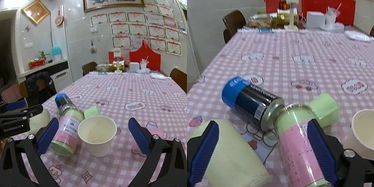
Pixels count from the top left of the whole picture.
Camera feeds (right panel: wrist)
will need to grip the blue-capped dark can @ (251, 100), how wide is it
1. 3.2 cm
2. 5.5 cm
2
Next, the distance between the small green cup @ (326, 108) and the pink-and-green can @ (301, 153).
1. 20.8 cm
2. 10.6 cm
2
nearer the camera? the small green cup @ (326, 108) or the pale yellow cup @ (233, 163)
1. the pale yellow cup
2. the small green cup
1
